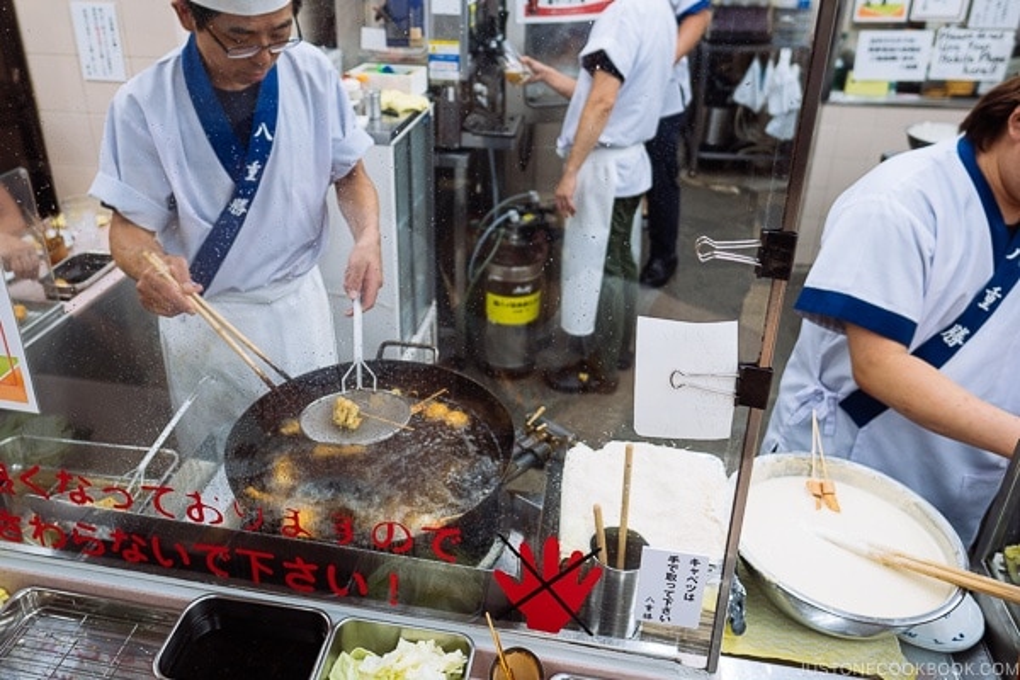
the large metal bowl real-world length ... 0.42 m
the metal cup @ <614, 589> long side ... 0.17 m
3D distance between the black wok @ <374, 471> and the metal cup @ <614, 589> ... 0.41 m
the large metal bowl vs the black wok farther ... the large metal bowl
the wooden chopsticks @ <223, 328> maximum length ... 0.29 m
